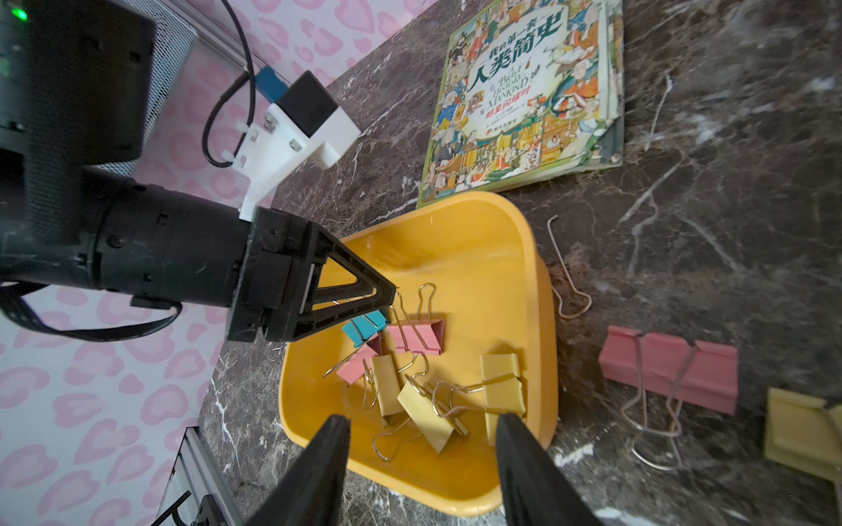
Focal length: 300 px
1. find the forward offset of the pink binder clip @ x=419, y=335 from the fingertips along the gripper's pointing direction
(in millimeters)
132
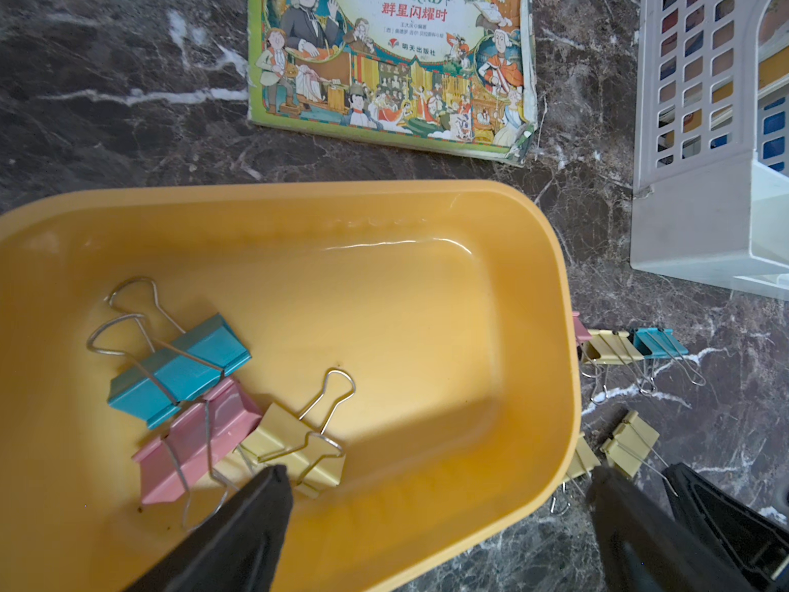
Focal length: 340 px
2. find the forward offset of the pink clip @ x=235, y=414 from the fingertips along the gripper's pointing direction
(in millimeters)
55
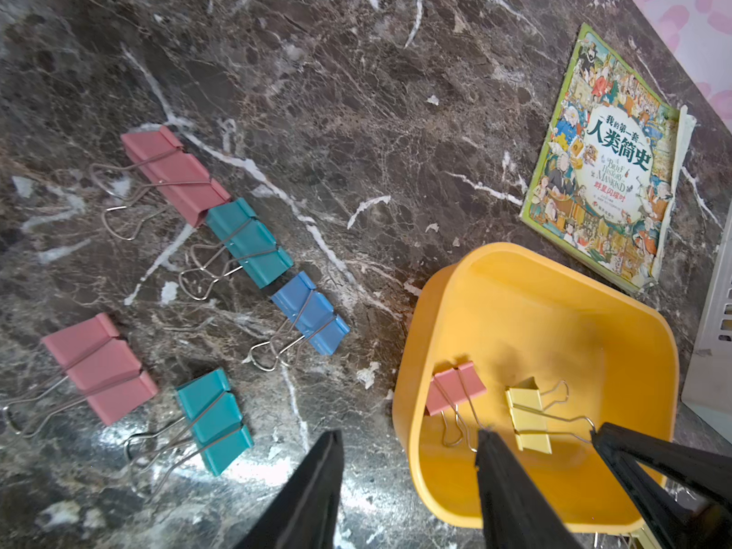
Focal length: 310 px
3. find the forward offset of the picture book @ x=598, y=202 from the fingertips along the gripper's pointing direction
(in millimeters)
258
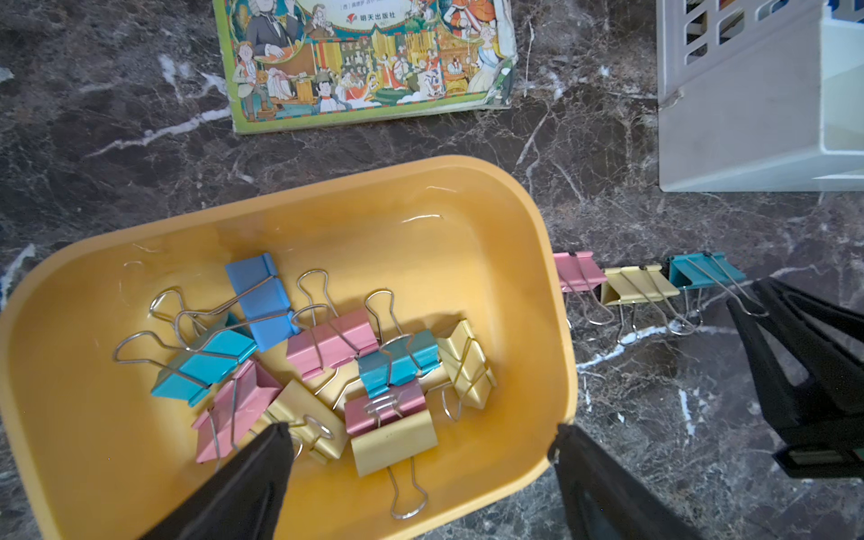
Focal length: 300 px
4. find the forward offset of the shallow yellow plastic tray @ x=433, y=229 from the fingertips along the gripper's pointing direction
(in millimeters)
134
